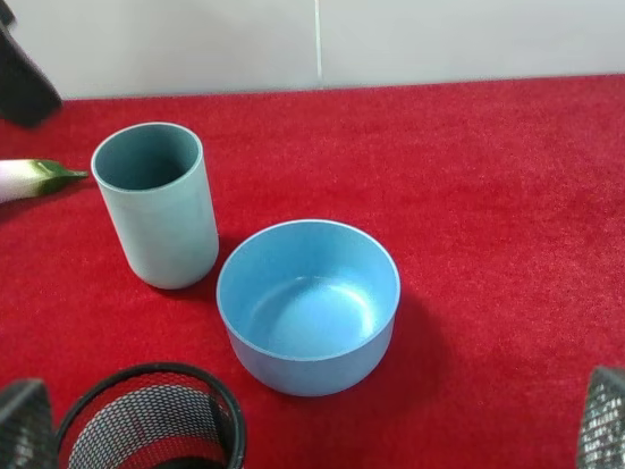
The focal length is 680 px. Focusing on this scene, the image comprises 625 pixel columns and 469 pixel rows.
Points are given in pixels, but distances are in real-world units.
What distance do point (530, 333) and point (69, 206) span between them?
13.71 inches

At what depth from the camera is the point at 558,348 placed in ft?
1.372

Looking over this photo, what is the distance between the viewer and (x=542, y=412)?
38.7 centimetres

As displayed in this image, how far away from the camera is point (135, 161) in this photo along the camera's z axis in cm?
44.6

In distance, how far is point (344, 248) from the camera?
0.434 metres

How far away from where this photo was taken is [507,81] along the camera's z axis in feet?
2.093

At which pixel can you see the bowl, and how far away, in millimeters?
[309, 303], 444 millimeters

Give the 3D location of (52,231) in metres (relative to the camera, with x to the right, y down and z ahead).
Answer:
(-0.194, -0.002, 0.508)

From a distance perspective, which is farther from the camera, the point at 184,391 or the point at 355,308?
the point at 355,308

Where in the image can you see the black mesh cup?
[153, 452]

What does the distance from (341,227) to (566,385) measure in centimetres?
15.9

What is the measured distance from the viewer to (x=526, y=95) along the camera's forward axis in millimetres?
618

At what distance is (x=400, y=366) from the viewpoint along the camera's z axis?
0.410 metres

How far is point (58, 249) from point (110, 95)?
0.214 meters

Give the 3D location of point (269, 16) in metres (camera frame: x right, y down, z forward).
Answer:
(-0.037, -0.188, 0.597)

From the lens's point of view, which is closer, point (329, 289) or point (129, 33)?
point (329, 289)

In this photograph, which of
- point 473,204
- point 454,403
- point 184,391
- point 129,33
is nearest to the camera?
point 184,391

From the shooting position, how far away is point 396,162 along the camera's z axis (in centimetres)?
55.4

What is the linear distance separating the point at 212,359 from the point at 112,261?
0.118 metres
